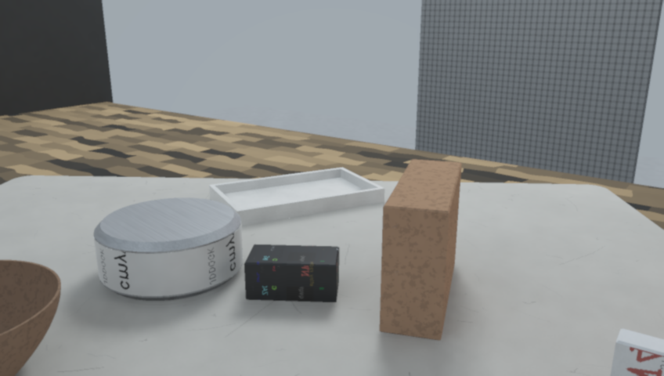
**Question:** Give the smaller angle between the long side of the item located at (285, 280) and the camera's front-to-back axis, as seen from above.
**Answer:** ~86°.

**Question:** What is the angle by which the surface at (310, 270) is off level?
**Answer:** ~90°.

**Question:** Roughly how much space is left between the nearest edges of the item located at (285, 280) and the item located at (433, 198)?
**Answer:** ~2.8 centimeters.

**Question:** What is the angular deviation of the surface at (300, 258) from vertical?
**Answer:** ~90°.

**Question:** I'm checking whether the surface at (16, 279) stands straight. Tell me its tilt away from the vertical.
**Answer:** ~22°.

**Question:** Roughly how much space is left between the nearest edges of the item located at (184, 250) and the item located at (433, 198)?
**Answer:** ~9.3 centimeters.

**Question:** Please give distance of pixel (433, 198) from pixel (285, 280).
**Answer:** ~9.4 centimeters.

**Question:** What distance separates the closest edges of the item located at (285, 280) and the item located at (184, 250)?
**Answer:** ~1.0 centimeters.

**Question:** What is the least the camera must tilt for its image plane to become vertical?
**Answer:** ~17°.

